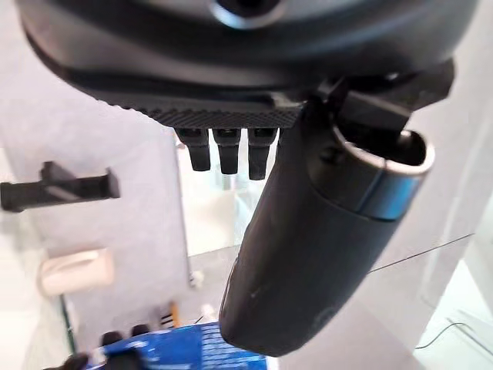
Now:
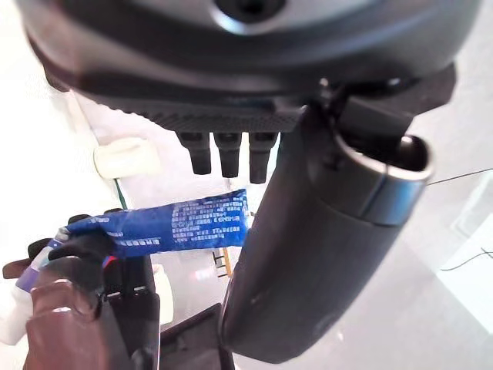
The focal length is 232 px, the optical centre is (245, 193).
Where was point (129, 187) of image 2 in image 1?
moved
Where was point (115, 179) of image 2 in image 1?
moved
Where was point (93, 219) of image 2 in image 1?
moved
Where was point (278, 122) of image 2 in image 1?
on the gripper
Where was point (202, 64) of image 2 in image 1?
on the gripper
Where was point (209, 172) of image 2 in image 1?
on the gripper
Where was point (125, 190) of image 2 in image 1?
moved
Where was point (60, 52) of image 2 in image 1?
on the gripper
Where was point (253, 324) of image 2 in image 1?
on the gripper
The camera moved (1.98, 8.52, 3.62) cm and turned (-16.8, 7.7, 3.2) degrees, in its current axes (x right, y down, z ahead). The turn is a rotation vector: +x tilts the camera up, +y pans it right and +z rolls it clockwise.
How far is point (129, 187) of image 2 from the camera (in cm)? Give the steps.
In image 1: it moved, so can't triangulate
Depth by eye ≈ 5.0 cm
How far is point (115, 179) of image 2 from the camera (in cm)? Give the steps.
In image 1: it moved, so can't triangulate
Depth by eye ≈ 4.8 cm
